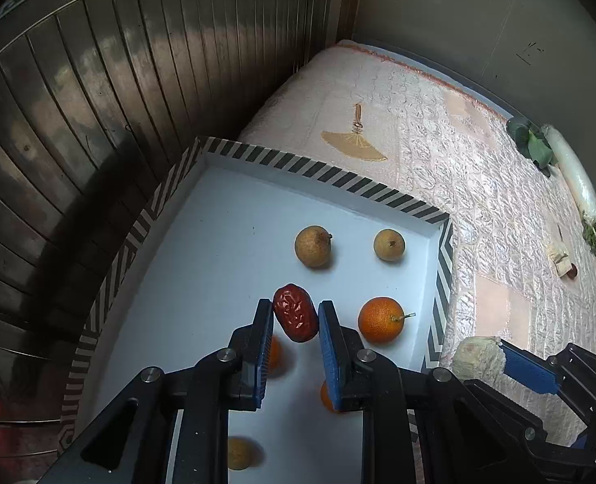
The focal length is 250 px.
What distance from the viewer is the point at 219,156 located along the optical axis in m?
0.205

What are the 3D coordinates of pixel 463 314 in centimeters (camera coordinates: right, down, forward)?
(14.3, 6.2, 17.7)

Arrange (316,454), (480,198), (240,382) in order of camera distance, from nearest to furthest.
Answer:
(240,382)
(316,454)
(480,198)

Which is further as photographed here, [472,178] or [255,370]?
[472,178]

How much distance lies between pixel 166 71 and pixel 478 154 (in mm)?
393

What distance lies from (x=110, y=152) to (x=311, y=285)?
0.612 ft

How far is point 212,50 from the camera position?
19.6 centimetres

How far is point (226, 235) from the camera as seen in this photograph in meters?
0.191

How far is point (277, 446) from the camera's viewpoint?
0.417ft

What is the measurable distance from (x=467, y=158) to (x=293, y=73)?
360 millimetres

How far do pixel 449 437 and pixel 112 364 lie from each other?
209mm

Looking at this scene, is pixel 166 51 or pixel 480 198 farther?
pixel 480 198

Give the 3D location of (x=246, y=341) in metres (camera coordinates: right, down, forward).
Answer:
(-0.019, 0.037, 0.087)

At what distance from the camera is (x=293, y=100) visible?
284 mm

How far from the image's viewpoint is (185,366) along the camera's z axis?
0.146 metres

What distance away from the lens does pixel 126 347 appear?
0.473 ft

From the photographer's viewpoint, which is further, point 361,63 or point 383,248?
point 361,63

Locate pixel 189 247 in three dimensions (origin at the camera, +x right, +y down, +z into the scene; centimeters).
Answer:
(-8.5, 0.4, 18.4)

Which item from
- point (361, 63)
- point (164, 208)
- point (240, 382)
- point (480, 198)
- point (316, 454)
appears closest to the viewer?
point (240, 382)

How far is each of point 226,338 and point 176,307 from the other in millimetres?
44

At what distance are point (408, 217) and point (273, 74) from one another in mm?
329

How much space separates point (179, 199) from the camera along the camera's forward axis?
196 millimetres

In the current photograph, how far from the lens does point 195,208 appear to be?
0.653 ft
